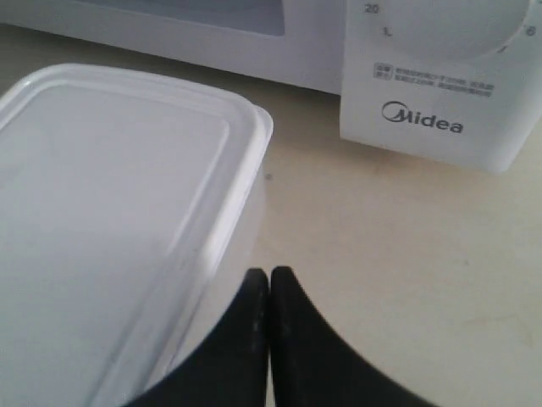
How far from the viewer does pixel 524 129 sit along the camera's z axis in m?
0.184

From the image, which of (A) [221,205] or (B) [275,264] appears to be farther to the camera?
(B) [275,264]

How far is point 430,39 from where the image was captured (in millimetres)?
149

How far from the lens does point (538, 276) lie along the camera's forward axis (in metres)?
0.192

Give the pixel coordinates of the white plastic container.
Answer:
[109,212]

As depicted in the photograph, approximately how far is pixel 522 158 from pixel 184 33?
0.214 meters

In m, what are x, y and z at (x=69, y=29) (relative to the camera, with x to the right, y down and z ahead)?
(-0.144, -0.113, 0.304)

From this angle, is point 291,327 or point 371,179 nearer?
point 291,327

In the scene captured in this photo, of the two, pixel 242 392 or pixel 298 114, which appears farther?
pixel 298 114

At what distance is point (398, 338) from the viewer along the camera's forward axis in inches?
7.17

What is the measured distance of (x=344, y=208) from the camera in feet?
0.741

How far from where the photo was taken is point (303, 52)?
0.775ft

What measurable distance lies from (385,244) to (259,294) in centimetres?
12.7

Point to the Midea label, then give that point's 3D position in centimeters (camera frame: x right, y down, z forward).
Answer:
(423,119), at (7.2, -3.1, 19.6)

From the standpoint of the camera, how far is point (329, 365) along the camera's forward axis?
0.070 m

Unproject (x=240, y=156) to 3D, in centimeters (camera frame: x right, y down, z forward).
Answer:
(-1.2, -1.2, 17.4)

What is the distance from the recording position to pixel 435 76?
0.175 m

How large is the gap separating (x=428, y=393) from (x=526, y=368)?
0.137 ft

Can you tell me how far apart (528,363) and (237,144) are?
0.150 meters
